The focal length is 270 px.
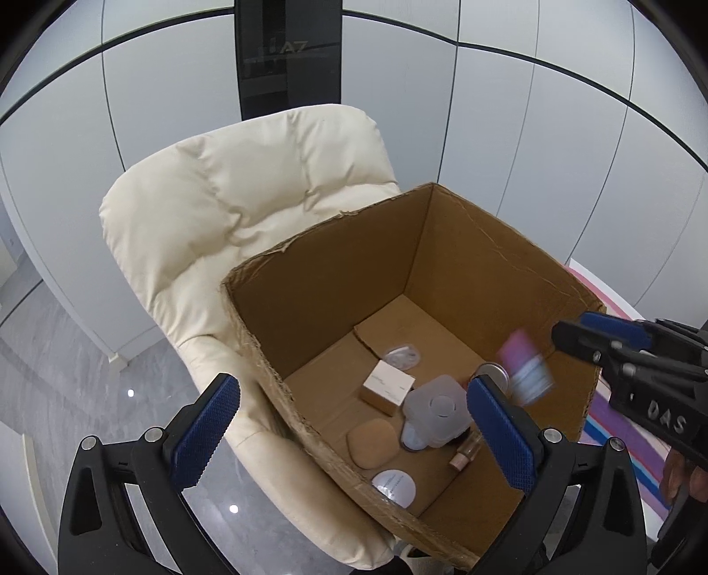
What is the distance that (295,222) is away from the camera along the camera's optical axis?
0.450 metres

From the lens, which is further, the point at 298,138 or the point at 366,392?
the point at 298,138

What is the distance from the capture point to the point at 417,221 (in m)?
0.356

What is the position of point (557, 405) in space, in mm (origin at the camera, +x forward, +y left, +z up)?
(199, -206, -108)

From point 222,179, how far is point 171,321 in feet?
0.701

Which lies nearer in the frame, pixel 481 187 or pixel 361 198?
pixel 361 198

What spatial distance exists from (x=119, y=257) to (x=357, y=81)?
0.968 metres

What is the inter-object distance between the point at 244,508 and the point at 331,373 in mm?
609

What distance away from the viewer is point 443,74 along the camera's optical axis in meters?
0.955

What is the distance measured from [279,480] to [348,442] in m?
0.137

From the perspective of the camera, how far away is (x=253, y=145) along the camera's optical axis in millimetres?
354

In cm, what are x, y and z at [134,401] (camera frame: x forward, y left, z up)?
(70.7, 80.3, -38.0)

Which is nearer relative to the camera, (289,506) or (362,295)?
(289,506)

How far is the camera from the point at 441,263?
0.389 metres

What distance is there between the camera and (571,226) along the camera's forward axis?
96.9 centimetres

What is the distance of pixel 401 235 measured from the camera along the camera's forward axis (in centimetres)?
35.0

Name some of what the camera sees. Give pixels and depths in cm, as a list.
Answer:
- cream padded chair (230, 212): 36.6 cm

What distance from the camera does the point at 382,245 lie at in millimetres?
334
